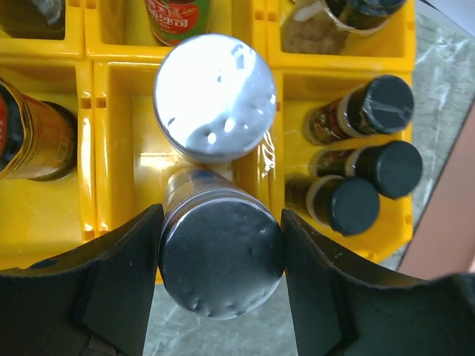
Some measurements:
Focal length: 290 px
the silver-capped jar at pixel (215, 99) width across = 0.06 m.
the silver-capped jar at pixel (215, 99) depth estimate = 0.13 m.
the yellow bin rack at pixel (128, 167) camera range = 0.24 m.
